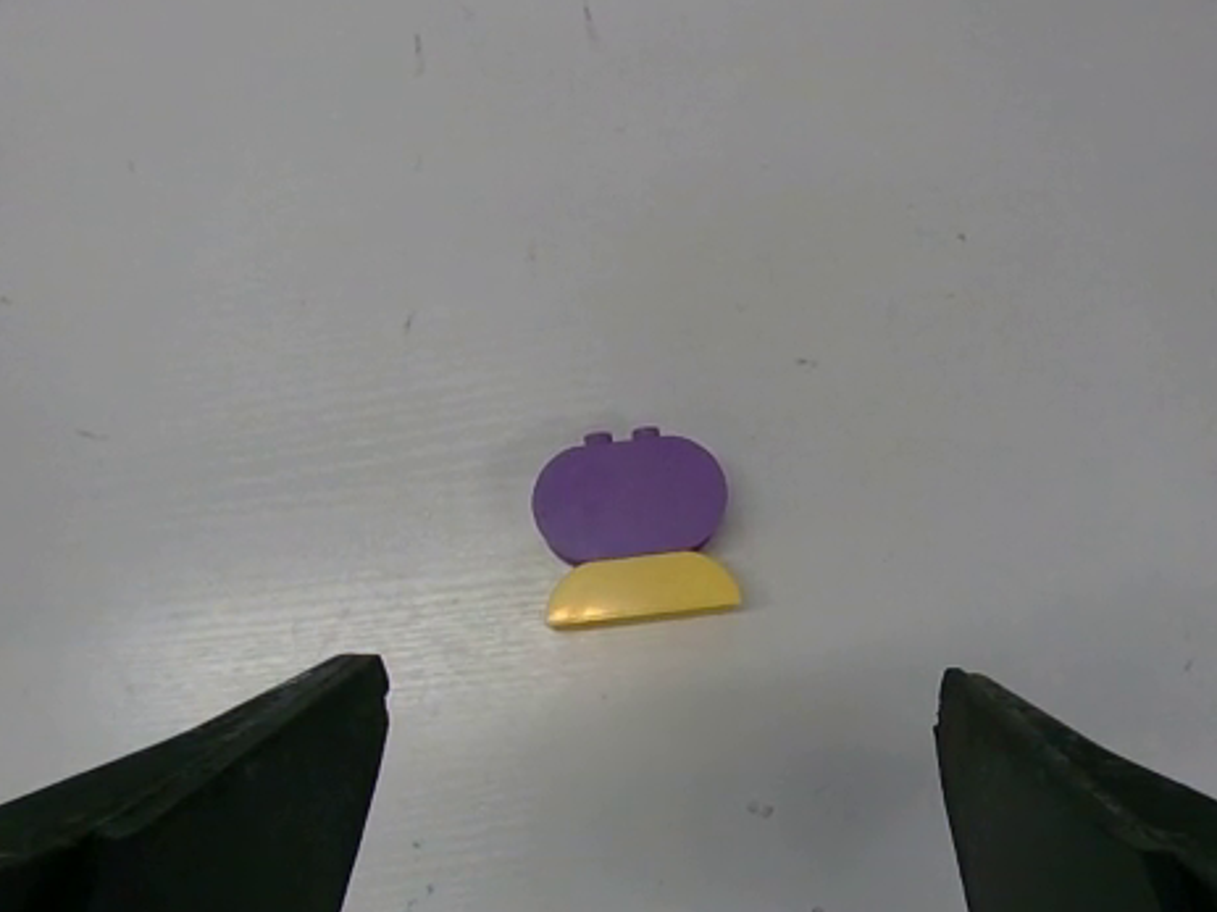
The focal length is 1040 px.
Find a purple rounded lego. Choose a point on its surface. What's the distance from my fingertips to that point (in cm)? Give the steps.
Where the fingertips would meet: pixel (654, 688), depth ≈ 14.9 cm
Purple rounded lego: pixel (647, 495), depth ≈ 33.6 cm
Ahead = object depth - fingertip depth = 33.6 - 14.9 = 18.7 cm
Right of the fingertips ≈ -1.0 cm
Down from the fingertips ≈ -4.2 cm
Distance = √(ahead² + right² + down²) = √(18.7² + (-1.0)² + (-4.2)²) = 19.2 cm
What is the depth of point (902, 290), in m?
0.382
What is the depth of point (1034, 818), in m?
0.106
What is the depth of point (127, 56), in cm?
37.2
